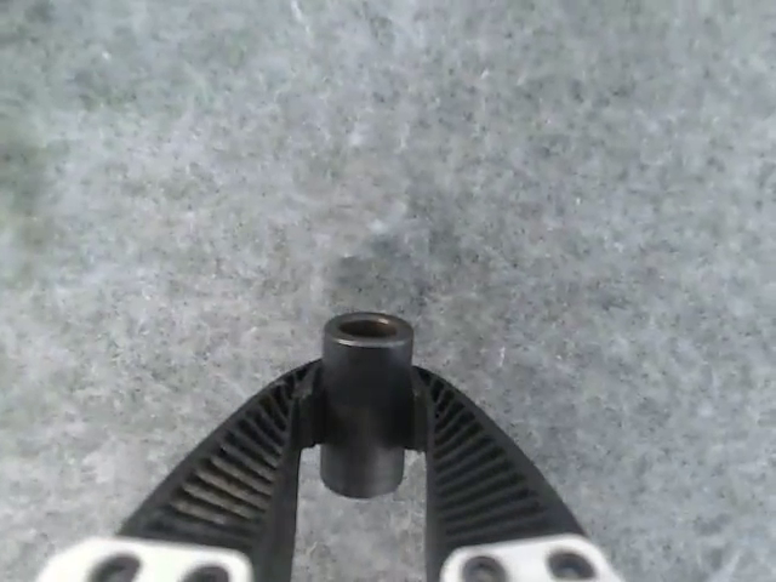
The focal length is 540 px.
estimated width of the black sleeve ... 19 millimeters
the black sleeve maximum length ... 40 millimeters
